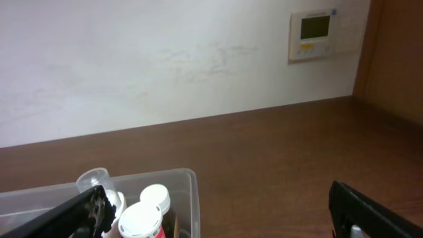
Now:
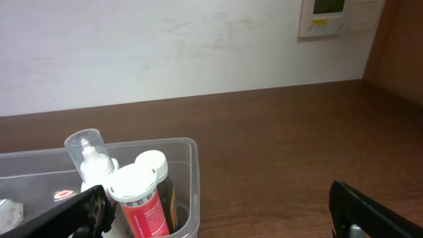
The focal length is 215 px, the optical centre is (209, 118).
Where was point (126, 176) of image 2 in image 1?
[134, 215]
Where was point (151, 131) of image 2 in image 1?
[152, 157]
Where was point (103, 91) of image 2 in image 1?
[105, 118]
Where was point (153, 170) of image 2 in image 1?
[158, 208]
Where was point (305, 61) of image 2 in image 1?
[297, 81]
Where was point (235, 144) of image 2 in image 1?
[233, 167]
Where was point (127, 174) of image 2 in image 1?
[134, 213]
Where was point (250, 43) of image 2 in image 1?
[243, 68]
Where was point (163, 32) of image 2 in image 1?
[161, 61]
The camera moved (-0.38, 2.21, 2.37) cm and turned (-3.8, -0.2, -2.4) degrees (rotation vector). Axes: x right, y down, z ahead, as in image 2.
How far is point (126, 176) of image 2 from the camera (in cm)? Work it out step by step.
Match in image 1: (134, 215)
Lens distortion: small
Corrected for the turn = (134, 215) rotated by (3.8, 0.2, 2.4) degrees = (133, 195)
Parallax in y = 195 - 176 = 19 px
Pixels from centre = 195 - 118 = 77 px
Depth = (focal length * move down - pixels from centre * move ahead) / parallax = (215 * 2.21 - 77 * 2.37) / 19 = (475.15 - 182.49) / 19 = 292.66 / 19 = 15.4 cm
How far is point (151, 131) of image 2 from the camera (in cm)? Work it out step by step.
Match in image 1: (152, 157)
Lens distortion: small
Corrected for the turn = (152, 157) rotated by (3.8, 0.2, 2.4) degrees = (152, 140)
Parallax in y = 140 - 131 = 9 px, too small to triangulate
Estimated depth ~ 47.3 cm
